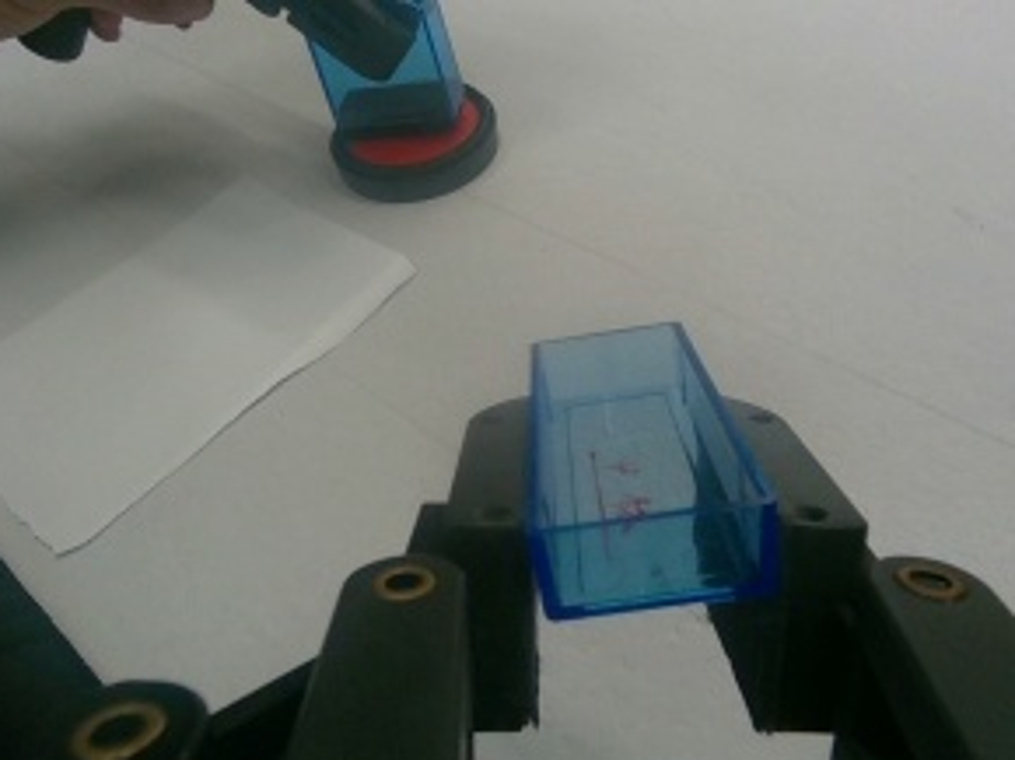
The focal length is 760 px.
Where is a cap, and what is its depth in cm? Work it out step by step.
Position in the image: (645, 474)
Endpoints: (529, 481), (751, 455)
Apparent size = sqrt((751 - 529)^2 + (481 - 455)^2) = 224 px
Real size: about 2.5 cm
Depth = focal length * real size / apparent size = 760 * 2.5 / 224 = 8.5 cm
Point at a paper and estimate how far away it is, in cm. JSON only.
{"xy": [169, 344], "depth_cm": 26.8}
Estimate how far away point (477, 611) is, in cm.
7.8
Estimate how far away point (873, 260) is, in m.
0.254
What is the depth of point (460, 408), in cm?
23.7
